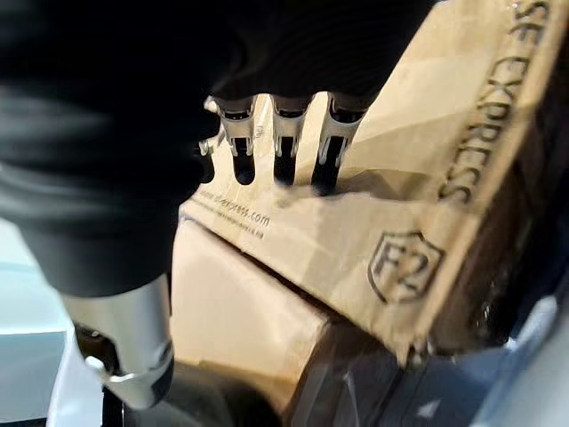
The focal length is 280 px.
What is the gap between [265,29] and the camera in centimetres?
5.6

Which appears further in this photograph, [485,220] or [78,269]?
[485,220]

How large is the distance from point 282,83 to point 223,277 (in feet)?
0.881

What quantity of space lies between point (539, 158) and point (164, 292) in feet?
0.612

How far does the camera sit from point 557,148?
15.4cm

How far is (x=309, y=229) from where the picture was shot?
16.5 centimetres

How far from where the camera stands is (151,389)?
8.3cm

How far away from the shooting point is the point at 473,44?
12.3 cm

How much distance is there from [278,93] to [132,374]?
0.090m

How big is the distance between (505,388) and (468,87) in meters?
0.128

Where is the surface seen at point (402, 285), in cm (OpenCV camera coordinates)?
(5.7, 2.5, 12.2)

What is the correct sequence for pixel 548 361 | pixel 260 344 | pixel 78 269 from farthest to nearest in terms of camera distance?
pixel 260 344
pixel 548 361
pixel 78 269

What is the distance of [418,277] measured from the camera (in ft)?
0.388

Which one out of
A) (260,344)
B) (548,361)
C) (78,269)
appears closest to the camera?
(78,269)

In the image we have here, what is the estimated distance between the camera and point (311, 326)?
0.227m

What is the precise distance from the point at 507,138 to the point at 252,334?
0.781 ft

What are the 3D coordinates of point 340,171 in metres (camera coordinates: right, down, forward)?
(0.039, -0.032, 0.158)

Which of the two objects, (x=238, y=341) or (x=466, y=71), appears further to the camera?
(x=238, y=341)

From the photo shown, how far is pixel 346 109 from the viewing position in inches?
4.36

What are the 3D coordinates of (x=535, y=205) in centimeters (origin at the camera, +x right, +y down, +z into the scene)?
(15.5, -1.3, 16.4)

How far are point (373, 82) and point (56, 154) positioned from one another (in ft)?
0.267

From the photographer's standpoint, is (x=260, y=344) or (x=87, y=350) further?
(x=260, y=344)

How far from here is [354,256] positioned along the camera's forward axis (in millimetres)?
140
